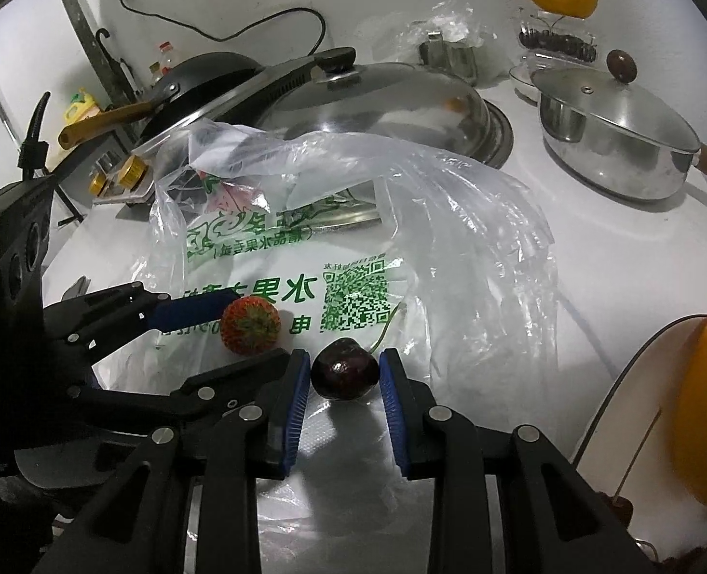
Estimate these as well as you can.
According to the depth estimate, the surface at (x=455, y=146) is 213 millimetres from the camera.
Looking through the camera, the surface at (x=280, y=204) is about 179 millimetres away.
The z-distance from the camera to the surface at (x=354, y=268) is 177 millimetres.
